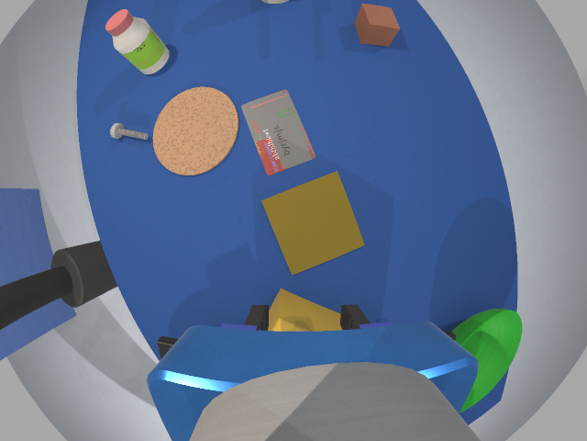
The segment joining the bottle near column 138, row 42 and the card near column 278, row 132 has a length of 20 centimetres.
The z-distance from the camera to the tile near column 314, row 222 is 24 centimetres.
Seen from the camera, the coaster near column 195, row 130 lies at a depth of 22 centimetres.
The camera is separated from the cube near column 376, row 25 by 19 centimetres.
